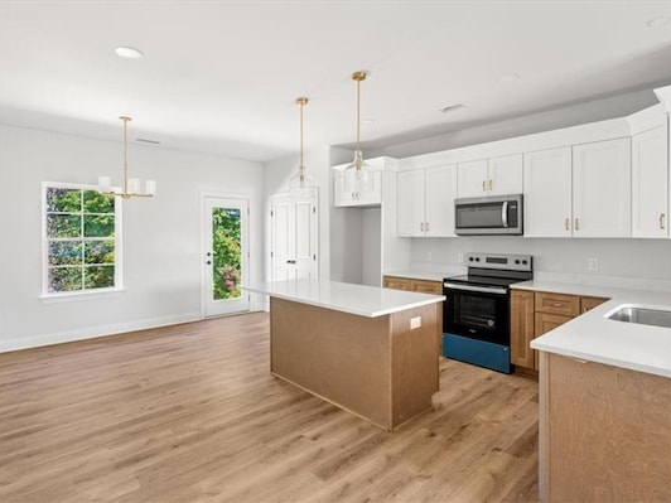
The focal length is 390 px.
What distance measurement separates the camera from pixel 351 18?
2327mm

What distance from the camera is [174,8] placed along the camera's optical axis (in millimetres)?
2229

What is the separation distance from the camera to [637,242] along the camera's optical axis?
139 inches

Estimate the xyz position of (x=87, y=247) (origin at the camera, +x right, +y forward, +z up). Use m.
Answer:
(-3.34, 5.32, 0.05)

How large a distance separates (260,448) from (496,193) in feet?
10.9

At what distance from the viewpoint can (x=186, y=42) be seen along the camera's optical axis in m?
2.62

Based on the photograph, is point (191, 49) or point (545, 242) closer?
point (191, 49)

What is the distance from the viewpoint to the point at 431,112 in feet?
13.6

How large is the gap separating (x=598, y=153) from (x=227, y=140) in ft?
14.2

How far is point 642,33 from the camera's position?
2471 millimetres

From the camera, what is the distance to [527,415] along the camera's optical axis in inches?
116

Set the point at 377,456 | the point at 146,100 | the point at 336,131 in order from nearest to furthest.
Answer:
the point at 377,456 → the point at 146,100 → the point at 336,131

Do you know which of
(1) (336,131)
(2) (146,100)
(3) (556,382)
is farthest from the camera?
(1) (336,131)

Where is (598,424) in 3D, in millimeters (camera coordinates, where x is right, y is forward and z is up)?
(1185, 1743, -778)

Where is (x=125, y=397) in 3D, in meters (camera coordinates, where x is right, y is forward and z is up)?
(-1.79, 3.36, -1.25)

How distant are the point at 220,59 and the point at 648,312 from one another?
355cm

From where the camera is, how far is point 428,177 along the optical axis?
477 centimetres

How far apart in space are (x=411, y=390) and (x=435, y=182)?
2.67 m

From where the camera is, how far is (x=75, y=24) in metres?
2.40

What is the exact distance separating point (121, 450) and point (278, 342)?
1.57 meters

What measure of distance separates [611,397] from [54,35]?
12.3 ft

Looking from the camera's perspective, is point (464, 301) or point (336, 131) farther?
point (336, 131)

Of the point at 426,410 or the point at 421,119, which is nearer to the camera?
the point at 426,410
